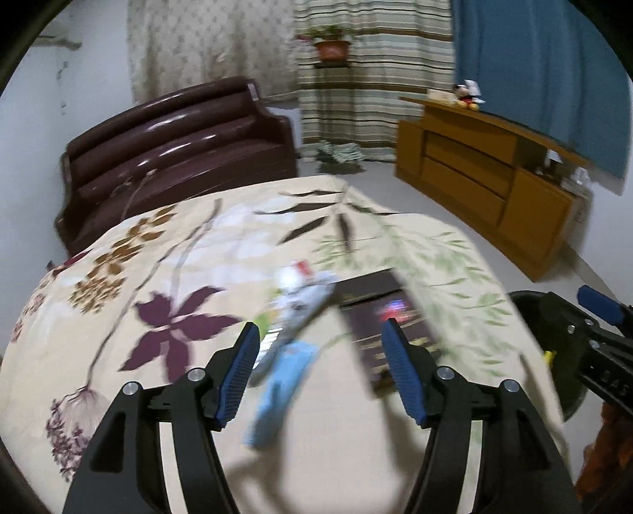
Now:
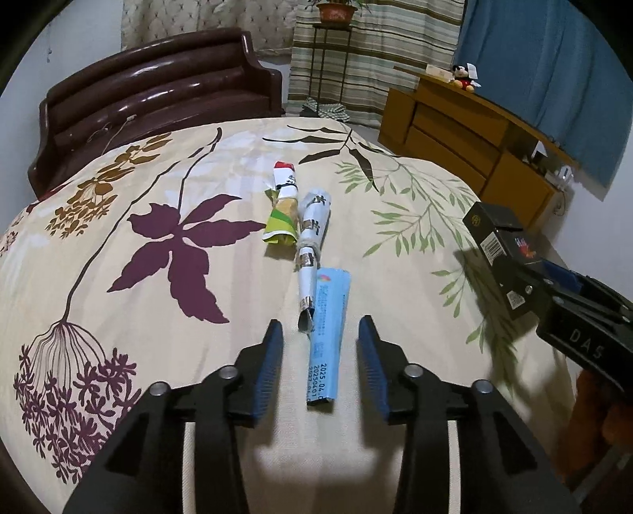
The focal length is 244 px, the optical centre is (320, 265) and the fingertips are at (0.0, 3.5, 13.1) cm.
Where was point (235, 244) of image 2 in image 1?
[216, 338]
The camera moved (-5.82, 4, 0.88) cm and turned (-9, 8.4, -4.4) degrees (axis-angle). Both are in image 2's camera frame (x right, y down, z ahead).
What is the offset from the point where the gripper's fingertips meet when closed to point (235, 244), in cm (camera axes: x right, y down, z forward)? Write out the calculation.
Match in image 1: (216, 338)
Lens distortion: too large to triangulate
Depth: about 16.4 cm
Right of the camera: about -5.9 cm
Down from the camera: about -1.5 cm
From the fingertips = (right, down, depth) - fingertips = (-5.9, -1.5, 16.4) - (0.0, 3.5, 13.1) = (-5.9, -5.0, 3.3) cm
Between the fingers? no
